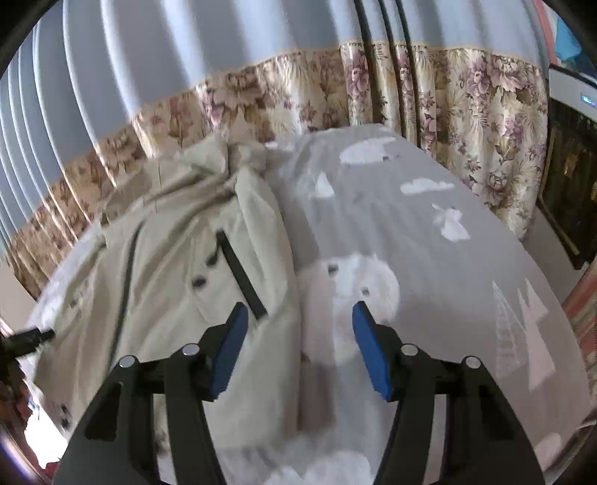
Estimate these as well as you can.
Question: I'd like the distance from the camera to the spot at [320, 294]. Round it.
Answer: 0.18 meters.

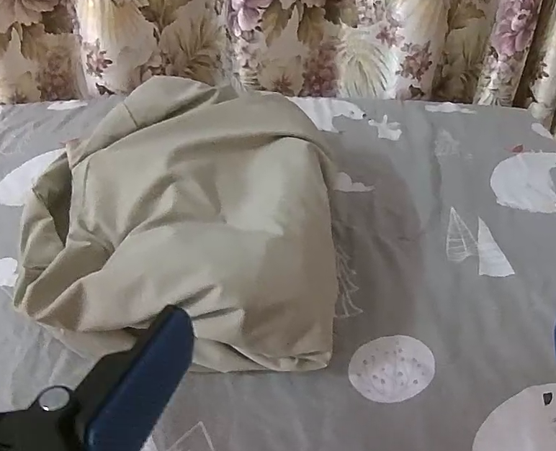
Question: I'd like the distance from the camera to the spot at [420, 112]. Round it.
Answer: 0.58 meters.

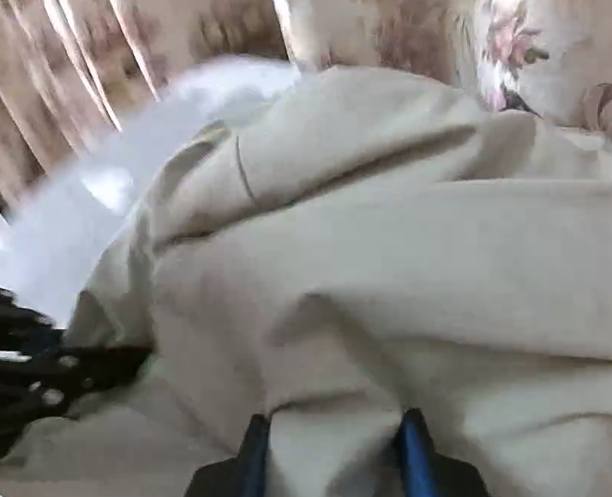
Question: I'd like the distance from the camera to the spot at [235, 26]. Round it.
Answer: 0.53 meters.

